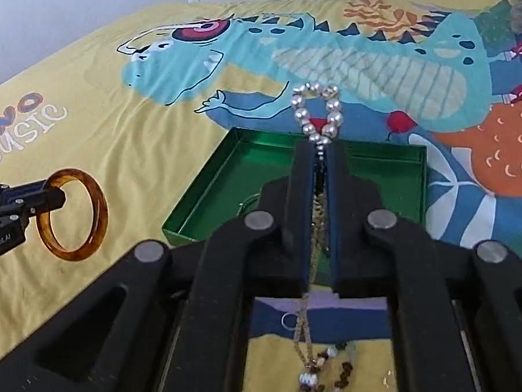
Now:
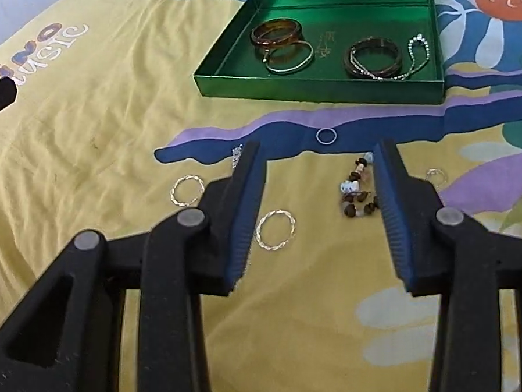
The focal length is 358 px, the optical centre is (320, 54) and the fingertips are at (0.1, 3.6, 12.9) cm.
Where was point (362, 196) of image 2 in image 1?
[319, 389]
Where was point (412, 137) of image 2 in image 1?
[378, 335]
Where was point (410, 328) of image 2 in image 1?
out of view
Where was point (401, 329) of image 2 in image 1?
out of view
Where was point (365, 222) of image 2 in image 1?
out of view
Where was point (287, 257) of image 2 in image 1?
out of view
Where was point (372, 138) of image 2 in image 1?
[337, 332]
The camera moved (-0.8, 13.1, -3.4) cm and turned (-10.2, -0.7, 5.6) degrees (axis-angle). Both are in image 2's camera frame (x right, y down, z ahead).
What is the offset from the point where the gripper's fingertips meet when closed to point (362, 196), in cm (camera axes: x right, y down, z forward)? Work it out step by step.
In image 1: (319, 389)
Lens distortion: too large to triangulate
Depth by eye ≈ 29.7 cm
Right of the camera ≈ 3.8 cm
Down from the camera ≈ 12.5 cm
From the fingertips = (right, down, depth) - fingertips = (3.8, 12.5, 29.7) - (0.1, 3.6, 12.9) = (3.7, 8.9, 16.8) cm
Between the fingers? no
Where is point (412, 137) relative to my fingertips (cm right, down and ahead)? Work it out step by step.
In image 1: (378, 335)
Lens distortion: too large to triangulate
Depth by eye ≈ 34.2 cm
Right of the camera ≈ 9.2 cm
Down from the camera ≈ 8.3 cm
From the fingertips = (right, down, depth) - fingertips = (9.2, 8.3, 34.2) - (0.1, 3.6, 12.9) = (9.1, 4.7, 21.3) cm
Between the fingers? no
